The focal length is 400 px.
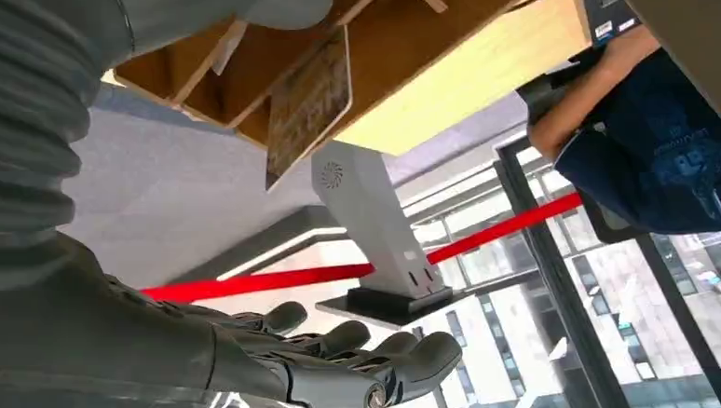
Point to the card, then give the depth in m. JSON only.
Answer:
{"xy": [309, 103], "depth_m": 0.144}

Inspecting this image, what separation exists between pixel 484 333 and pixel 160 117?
9.788ft

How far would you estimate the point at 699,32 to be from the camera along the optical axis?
19.0 centimetres

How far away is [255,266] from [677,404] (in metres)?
3.275

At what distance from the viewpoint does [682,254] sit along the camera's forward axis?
295.0cm

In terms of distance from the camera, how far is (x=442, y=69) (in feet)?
1.450

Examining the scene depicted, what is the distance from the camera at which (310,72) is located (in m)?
0.153

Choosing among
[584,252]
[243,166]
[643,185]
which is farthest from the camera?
[584,252]

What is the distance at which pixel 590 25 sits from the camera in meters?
0.429

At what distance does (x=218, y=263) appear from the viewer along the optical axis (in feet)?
12.611

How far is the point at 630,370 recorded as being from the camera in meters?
2.976

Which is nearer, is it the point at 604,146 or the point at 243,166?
the point at 604,146

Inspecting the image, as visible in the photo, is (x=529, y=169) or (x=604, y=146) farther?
(x=529, y=169)

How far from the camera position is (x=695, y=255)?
293.5cm

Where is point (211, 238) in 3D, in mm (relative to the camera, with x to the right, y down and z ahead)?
(-1339, 315, 3585)

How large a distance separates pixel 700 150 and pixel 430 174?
2653 millimetres

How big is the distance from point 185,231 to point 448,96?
3.231m

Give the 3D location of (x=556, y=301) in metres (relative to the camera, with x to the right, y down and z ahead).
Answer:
(1.472, 0.733, 3.054)
